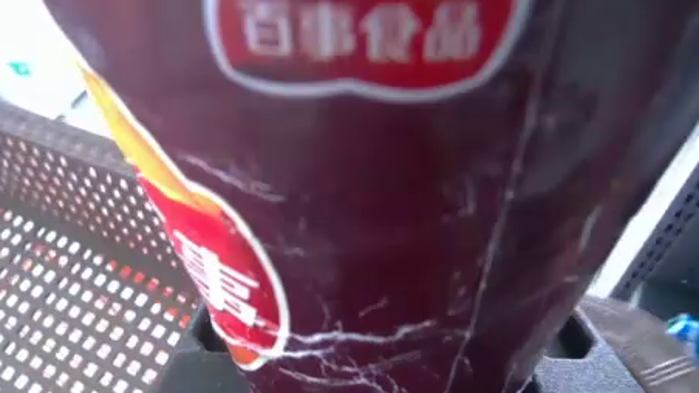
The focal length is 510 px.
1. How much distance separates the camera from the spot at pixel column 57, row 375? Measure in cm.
About 26.7 centimeters from the camera.
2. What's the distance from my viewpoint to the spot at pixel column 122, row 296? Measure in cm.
28.9 centimeters or so.
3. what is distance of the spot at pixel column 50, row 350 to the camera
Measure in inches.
About 10.9 inches.
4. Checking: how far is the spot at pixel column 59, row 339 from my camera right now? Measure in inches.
11.0 inches from the camera.
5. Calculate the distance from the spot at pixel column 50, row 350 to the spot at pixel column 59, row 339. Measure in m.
My estimate is 0.007 meters.
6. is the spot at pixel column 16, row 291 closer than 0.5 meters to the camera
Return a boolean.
True
